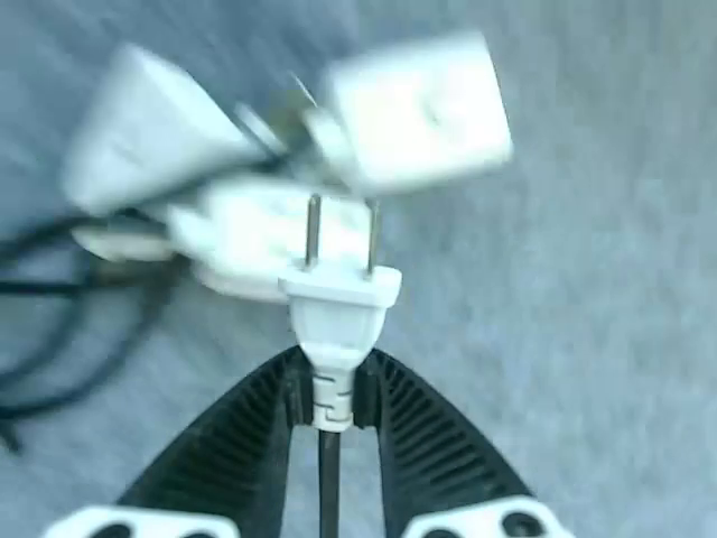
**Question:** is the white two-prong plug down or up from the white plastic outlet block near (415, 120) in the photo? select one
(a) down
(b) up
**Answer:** a

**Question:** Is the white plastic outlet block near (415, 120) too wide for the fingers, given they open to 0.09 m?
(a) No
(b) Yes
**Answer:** a

